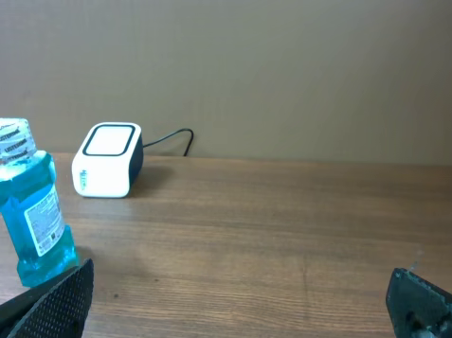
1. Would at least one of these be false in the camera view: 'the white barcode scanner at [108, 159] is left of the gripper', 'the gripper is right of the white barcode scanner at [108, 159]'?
no
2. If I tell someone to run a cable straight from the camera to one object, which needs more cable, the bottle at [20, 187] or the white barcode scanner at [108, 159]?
the white barcode scanner
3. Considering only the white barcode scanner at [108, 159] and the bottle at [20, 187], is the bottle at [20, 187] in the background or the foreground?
the foreground
